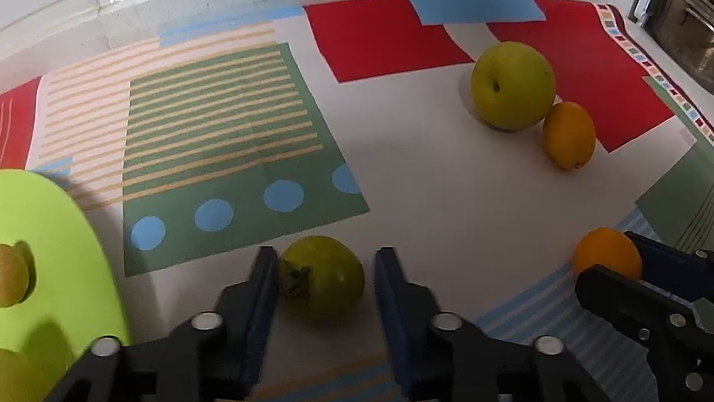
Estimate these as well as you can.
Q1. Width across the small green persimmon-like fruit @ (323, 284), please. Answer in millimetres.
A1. Width-wise, the small green persimmon-like fruit @ (323, 284) comes in at 27 millimetres.

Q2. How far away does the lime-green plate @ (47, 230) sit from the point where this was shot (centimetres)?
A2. The distance from the camera to the lime-green plate @ (47, 230) is 11.4 centimetres.

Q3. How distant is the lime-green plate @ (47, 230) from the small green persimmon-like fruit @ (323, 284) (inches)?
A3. The small green persimmon-like fruit @ (323, 284) and the lime-green plate @ (47, 230) sit about 4.8 inches from each other.

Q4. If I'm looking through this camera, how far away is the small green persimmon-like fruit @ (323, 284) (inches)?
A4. The small green persimmon-like fruit @ (323, 284) lies at roughly 4.1 inches from the camera.

